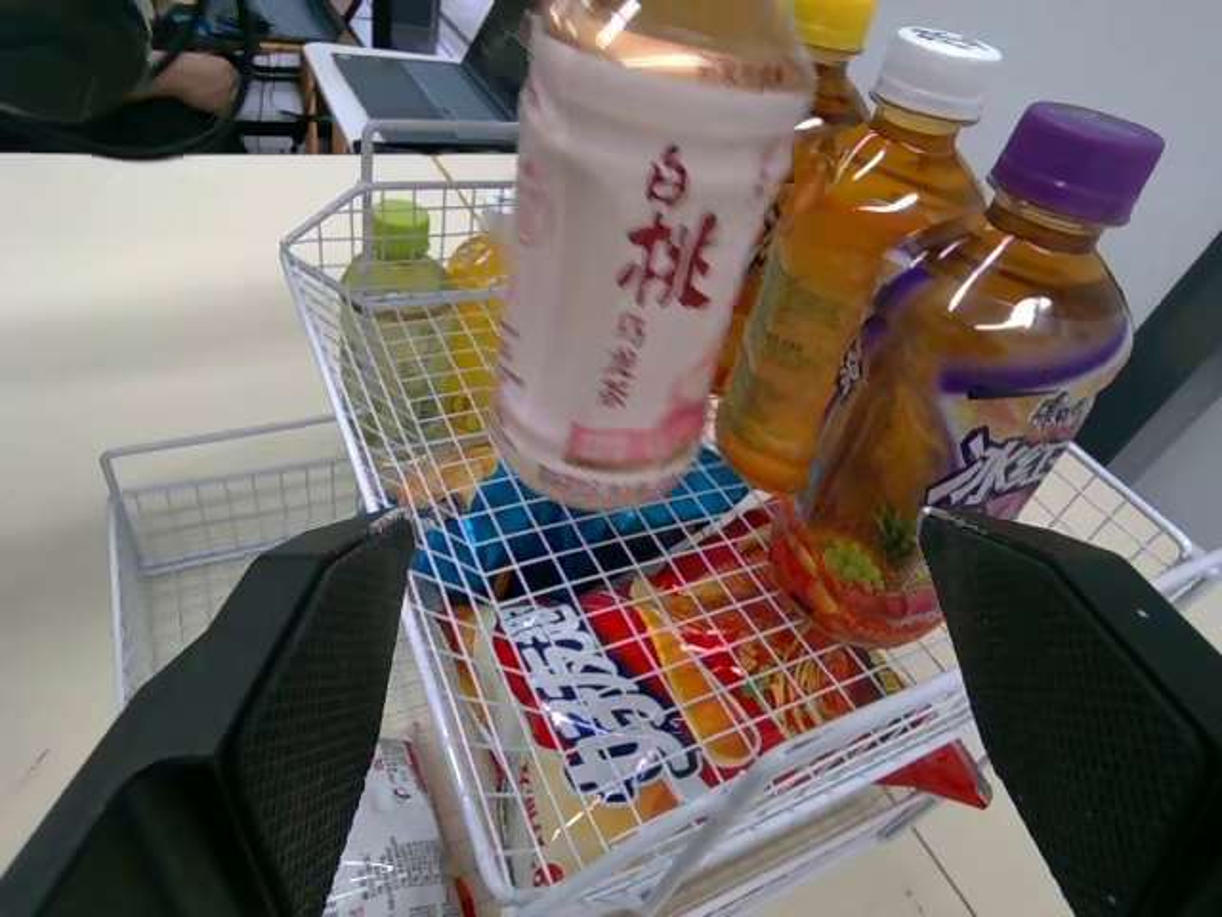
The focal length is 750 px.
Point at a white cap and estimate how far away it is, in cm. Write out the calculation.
Pixel: (936, 67)
Edge pixels: (886, 55), (982, 88)
Apparent span = sqrt((982 - 886)^2 + (88 - 55)^2) = 102 px
Physical span ≈ 2.7 cm
Depth = focal length * physical span / apparent span = 750 * 2.7 / 102 = 19.9 cm
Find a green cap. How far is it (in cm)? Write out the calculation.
Pixel: (401, 224)
Edge pixels: (373, 230), (428, 230)
Apparent span = 428 - 373 = 55 px
Physical span ≈ 2.6 cm
Depth = focal length * physical span / apparent span = 750 * 2.6 / 55 = 35.5 cm
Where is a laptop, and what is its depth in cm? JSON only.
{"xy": [392, 86], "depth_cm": 109.7}
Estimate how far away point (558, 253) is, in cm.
16.7
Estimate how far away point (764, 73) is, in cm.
15.0
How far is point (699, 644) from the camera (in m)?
0.298
